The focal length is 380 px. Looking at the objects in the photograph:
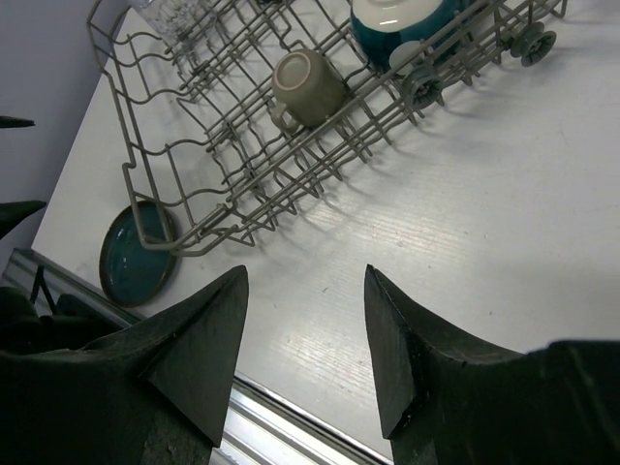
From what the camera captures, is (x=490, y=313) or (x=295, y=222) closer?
(x=490, y=313)

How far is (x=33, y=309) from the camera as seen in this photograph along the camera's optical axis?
413 mm

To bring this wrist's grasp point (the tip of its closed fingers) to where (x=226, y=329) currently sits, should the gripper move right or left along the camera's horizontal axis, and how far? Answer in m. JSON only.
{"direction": "left", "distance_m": 0.023}

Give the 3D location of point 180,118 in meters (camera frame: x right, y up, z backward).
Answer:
(-0.193, 0.157, -0.532)

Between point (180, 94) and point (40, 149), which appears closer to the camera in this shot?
point (180, 94)

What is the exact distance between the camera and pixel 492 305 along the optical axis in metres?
0.295

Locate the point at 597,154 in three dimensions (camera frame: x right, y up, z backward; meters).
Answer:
(0.213, 0.058, -0.286)

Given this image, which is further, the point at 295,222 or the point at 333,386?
the point at 295,222

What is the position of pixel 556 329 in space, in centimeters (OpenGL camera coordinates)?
(17.2, -7.2, -27.2)

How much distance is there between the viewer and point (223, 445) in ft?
1.229

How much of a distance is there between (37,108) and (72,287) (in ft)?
1.039

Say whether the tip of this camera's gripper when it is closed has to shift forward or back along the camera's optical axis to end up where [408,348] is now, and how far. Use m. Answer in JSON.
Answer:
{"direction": "back", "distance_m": 0.074}

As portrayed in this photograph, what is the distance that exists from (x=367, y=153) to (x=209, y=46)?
319 mm

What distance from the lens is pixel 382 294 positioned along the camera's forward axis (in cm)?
11.1

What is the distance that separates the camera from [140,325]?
0.090 m

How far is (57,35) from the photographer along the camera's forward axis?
2.067ft

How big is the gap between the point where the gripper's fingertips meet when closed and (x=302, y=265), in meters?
0.235

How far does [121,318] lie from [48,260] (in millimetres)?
224

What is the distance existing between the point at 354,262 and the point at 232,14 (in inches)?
16.04

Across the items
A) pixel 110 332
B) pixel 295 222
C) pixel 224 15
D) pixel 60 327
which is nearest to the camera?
pixel 295 222

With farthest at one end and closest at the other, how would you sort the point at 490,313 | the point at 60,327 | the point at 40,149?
the point at 40,149
the point at 60,327
the point at 490,313

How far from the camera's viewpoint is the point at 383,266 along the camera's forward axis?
0.344 meters

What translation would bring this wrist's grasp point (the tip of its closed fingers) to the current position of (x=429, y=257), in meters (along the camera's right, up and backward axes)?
(0.101, -0.004, -0.177)

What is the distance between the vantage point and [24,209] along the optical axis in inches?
15.61

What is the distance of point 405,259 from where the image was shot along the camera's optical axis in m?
0.336

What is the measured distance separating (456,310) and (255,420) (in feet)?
0.712

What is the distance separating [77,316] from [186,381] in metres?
0.533
